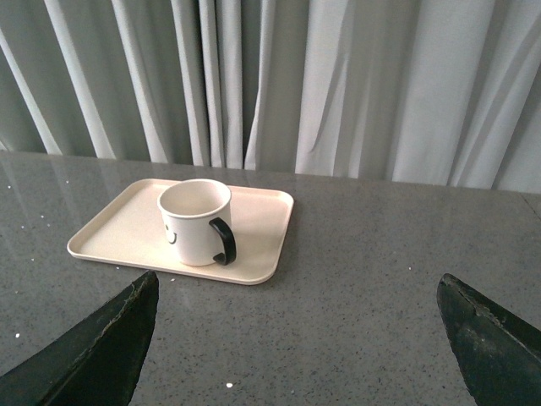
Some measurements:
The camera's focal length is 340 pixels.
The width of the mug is 8 cm.
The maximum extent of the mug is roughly 12 cm.
